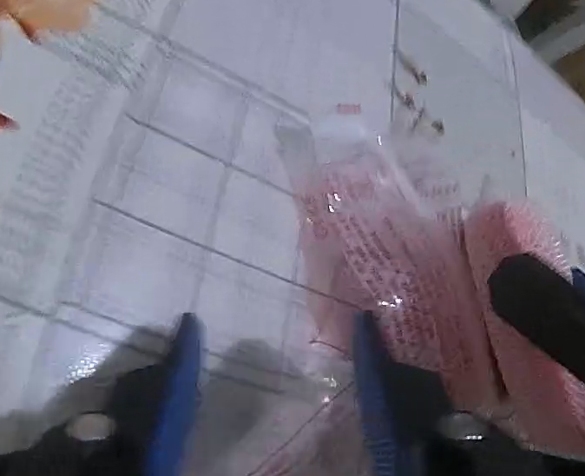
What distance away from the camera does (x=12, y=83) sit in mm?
128

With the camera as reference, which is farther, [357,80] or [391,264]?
[357,80]

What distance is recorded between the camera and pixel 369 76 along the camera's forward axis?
21.5cm

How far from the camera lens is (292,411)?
0.150 metres

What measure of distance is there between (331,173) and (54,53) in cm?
9.8

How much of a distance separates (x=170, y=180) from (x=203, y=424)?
6.8 cm

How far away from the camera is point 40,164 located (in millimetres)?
128

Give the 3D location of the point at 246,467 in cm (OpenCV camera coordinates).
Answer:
(-1.2, 6.3, 13.6)

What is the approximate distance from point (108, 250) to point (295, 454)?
0.254ft

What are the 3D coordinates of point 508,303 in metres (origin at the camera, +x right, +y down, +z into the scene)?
(0.056, 0.018, 0.130)

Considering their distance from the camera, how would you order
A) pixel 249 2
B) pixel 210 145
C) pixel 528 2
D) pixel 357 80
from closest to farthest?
pixel 210 145 → pixel 249 2 → pixel 357 80 → pixel 528 2

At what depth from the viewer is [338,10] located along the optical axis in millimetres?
218

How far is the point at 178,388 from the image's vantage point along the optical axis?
0.088 m

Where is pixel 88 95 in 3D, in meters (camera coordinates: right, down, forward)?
(-0.058, -0.040, 0.141)

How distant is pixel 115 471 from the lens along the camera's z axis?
0.068 m

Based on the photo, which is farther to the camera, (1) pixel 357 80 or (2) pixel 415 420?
(1) pixel 357 80

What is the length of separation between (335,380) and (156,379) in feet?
0.275

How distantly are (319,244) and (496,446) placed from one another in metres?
0.108

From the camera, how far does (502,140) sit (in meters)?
0.264

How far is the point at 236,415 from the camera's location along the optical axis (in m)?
0.139

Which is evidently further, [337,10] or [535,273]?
[337,10]

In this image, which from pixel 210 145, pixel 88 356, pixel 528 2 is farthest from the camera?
pixel 528 2
